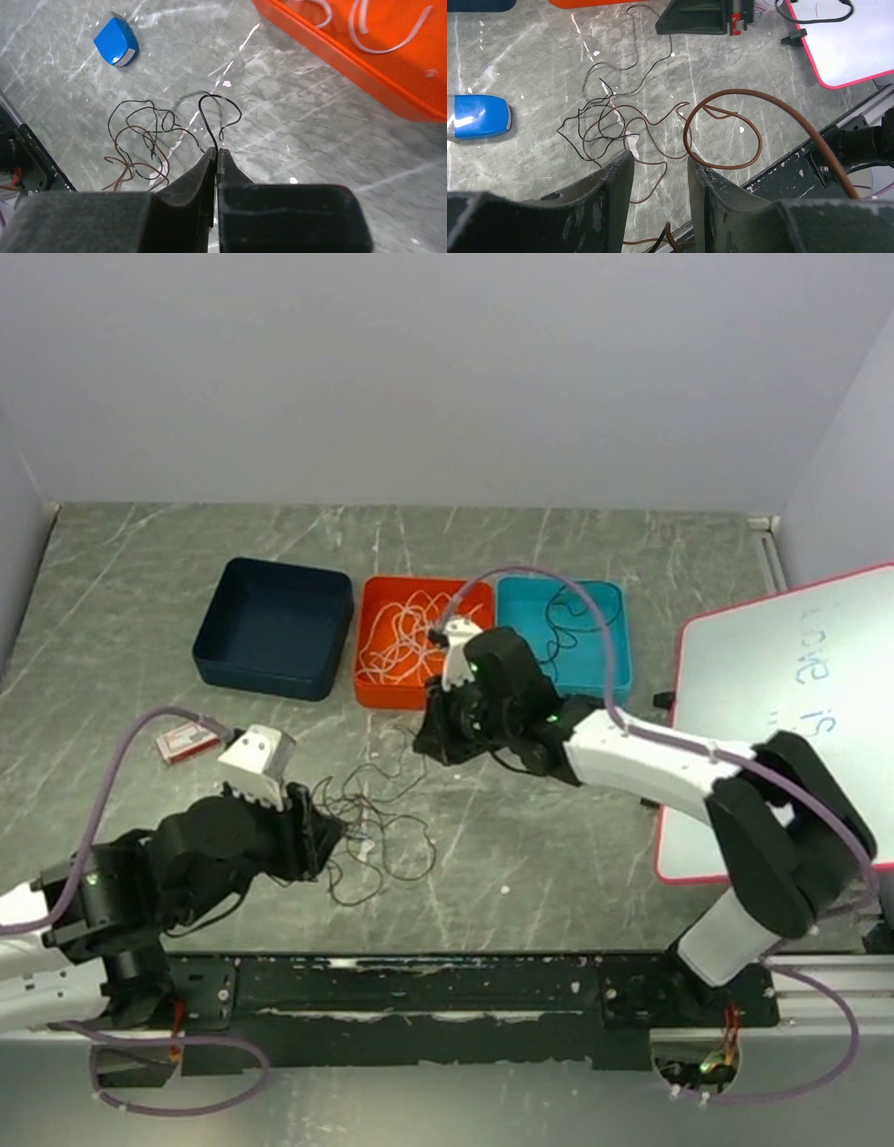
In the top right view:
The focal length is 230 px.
Should the hand be moved left or right to match up with the blue block seen at column 479, row 115?
=> Left
